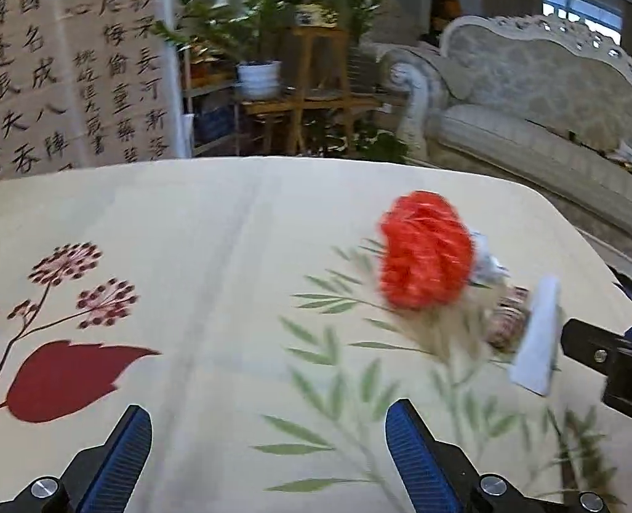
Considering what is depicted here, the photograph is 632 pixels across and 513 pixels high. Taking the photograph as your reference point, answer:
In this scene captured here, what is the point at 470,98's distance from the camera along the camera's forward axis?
6.318ft

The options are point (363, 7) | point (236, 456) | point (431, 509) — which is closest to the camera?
point (431, 509)

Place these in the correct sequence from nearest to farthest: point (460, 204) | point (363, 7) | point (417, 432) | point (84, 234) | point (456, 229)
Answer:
1. point (417, 432)
2. point (456, 229)
3. point (84, 234)
4. point (460, 204)
5. point (363, 7)

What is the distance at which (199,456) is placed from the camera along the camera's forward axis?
5.07 inches

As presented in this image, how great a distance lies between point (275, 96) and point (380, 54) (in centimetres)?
75.7

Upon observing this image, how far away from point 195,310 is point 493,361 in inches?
6.51

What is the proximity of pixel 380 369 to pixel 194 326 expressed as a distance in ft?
0.320

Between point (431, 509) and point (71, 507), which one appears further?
point (431, 509)

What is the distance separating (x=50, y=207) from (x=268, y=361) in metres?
0.283

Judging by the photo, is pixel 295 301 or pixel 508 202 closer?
pixel 295 301

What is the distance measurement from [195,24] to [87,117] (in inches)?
22.22

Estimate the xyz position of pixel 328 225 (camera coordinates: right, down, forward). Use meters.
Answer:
(0.010, -0.023, 0.282)

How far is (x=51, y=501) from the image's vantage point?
52mm

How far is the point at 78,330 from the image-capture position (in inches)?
6.97

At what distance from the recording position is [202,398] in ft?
0.497

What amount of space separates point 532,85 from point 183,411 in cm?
231.5

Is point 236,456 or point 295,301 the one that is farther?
point 295,301

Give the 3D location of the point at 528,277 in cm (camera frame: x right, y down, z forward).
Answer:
(15.8, 0.9, 24.8)

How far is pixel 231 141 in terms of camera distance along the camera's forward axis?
62.45 inches

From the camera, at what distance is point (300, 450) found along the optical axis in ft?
0.447

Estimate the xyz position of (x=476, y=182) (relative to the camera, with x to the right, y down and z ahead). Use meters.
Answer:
(0.177, -0.086, 0.386)

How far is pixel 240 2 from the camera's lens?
3.782 ft

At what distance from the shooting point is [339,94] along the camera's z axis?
1342 mm
